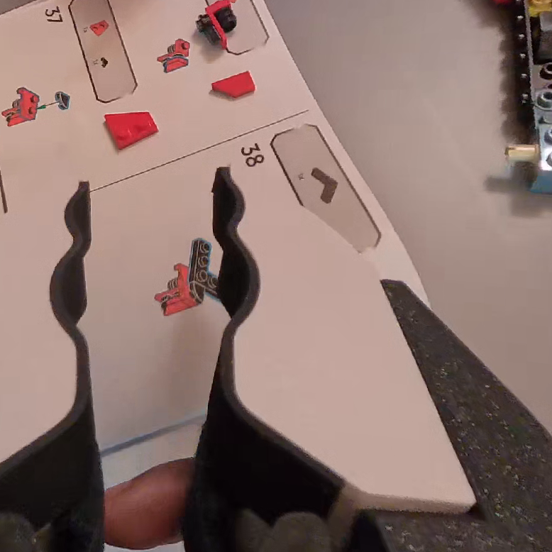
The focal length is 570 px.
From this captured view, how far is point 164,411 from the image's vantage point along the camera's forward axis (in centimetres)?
17.5

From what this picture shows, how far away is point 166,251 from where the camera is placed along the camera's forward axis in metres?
0.190

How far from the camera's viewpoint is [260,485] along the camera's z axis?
7.5 centimetres

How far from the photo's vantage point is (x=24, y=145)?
0.203 metres

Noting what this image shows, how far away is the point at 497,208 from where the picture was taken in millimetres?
195

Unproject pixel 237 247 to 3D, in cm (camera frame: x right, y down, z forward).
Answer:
(-0.8, -0.6, 10.1)

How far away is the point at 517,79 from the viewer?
0.685 ft

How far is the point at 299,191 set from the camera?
0.627 ft

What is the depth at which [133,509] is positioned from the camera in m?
0.161

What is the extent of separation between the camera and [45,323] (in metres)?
0.080
